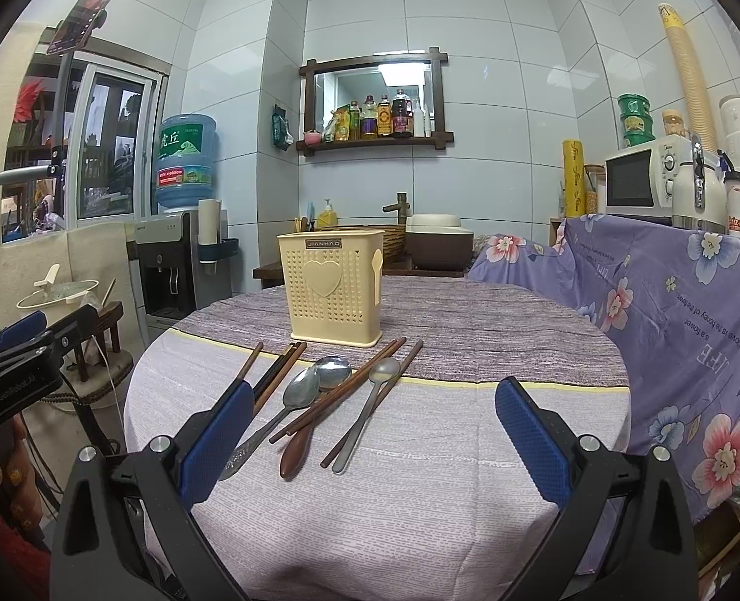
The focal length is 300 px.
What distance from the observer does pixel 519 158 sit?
1214 mm

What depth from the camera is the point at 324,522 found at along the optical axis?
147 mm

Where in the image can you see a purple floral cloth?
(667, 312)

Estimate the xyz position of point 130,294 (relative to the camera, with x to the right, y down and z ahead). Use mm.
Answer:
(-1007, -19, 968)

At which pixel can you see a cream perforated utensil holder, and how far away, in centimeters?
(334, 287), 39.8 centimeters

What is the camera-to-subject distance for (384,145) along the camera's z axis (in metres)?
1.330

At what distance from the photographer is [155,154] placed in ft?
3.276

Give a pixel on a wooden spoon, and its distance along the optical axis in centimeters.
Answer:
[297,447], 21.1 centimeters

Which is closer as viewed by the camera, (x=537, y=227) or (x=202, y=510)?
(x=202, y=510)

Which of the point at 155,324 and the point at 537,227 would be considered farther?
the point at 537,227

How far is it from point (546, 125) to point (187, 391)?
5.539 feet

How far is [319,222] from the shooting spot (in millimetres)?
1416

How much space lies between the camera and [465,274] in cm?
97.2

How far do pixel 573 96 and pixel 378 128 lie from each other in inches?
42.56

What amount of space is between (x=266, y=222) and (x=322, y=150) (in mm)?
515

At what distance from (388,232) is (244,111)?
0.824 m

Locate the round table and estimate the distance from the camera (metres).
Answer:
(421,492), 0.170 metres

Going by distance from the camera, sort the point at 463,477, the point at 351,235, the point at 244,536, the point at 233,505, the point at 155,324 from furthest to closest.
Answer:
the point at 155,324 → the point at 351,235 → the point at 463,477 → the point at 233,505 → the point at 244,536

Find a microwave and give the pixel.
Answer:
(642, 178)

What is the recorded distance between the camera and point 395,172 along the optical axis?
136.0 cm

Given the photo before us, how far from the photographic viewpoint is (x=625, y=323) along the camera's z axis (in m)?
0.570

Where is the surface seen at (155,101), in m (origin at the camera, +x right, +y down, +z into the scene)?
(-1.012, -0.924, 0.900)
